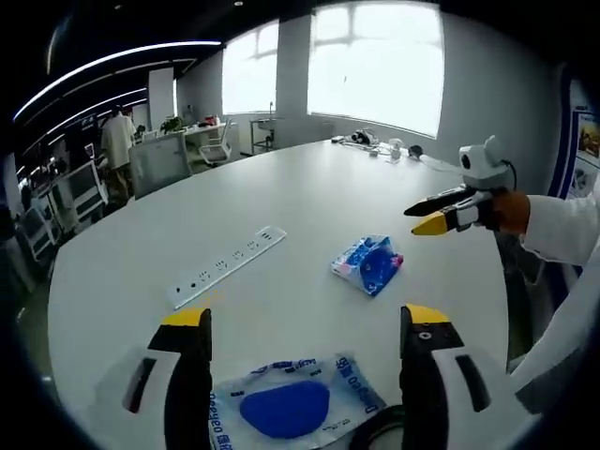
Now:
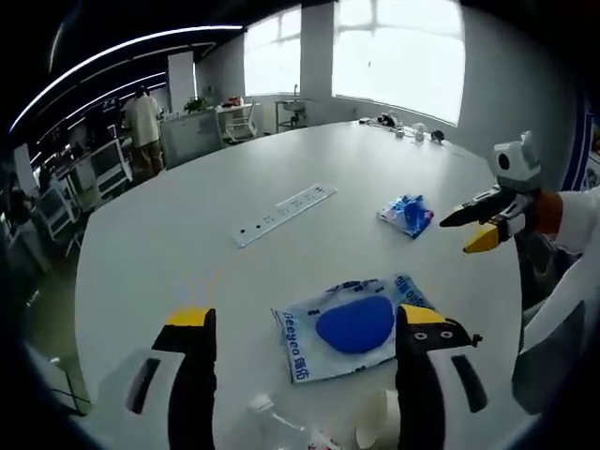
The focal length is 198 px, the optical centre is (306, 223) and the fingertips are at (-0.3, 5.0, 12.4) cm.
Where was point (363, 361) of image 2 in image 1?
[290, 446]
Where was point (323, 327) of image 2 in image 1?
[248, 410]
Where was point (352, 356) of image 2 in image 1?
[279, 440]
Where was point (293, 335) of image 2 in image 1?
[214, 414]
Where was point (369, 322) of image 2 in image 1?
[299, 410]
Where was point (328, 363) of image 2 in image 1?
[254, 443]
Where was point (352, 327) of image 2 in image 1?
[278, 414]
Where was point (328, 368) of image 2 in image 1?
[254, 447]
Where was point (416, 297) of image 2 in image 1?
[360, 385]
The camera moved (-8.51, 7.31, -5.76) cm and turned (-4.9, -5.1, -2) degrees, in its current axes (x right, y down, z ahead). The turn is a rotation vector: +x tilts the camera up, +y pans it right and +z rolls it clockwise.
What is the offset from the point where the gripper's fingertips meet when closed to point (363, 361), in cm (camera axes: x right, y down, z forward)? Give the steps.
In image 1: (290, 446)
Lens distortion: too large to triangulate
Depth ≈ 18.9 cm
Right of the camera ≈ 6.9 cm
Down from the camera ≈ 16.6 cm
From the fingertips = (right, down, depth) − fingertips = (6.9, 16.6, 18.9) − (-0.3, 5.0, 12.4) = (7.2, 11.6, 6.5) cm
If I closed now, would that point be between the fingertips? no
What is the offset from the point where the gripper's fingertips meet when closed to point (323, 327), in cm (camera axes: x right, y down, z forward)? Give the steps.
In image 1: (248, 410)
Lens distortion: too large to triangulate
Depth ≈ 22.6 cm
Right of the camera ≈ 2.3 cm
Down from the camera ≈ 13.2 cm
From the fingertips = (right, down, depth) − fingertips = (2.3, 13.2, 22.6) − (-0.3, 5.0, 12.4) = (2.6, 8.2, 10.2) cm
If I closed now, would that point be between the fingertips? no
